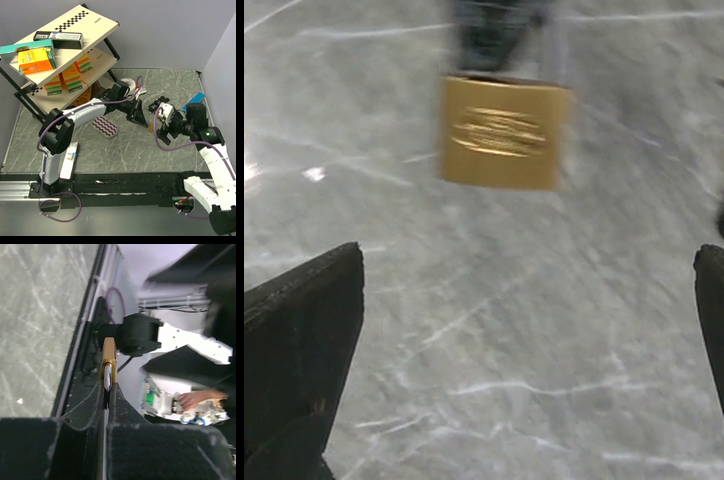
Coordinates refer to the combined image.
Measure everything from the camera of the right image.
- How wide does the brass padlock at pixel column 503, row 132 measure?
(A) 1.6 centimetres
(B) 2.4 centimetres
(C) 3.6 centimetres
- C
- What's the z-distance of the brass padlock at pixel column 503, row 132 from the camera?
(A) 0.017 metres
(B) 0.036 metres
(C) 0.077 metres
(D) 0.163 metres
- D
